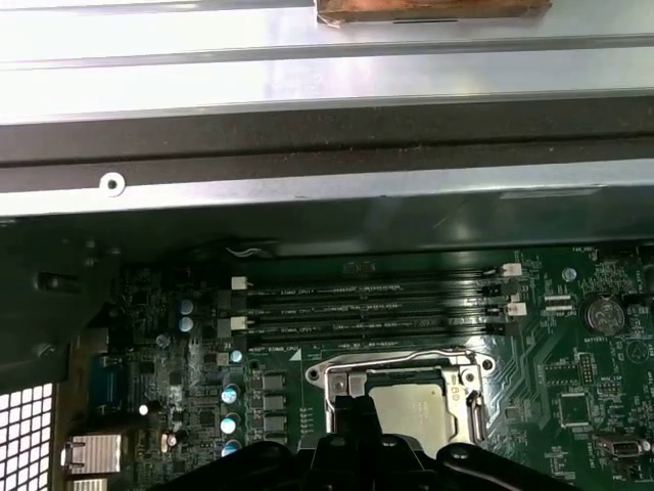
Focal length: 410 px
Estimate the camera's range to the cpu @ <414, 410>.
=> 20.8 cm, roughly.
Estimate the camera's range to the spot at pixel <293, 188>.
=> 8.0 cm, roughly.
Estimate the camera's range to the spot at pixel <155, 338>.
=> 22.1 cm, roughly.
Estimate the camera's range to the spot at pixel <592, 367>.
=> 21.9 cm, roughly.
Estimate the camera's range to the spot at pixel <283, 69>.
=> 26.8 cm, roughly.
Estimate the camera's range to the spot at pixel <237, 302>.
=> 20.4 cm, roughly.
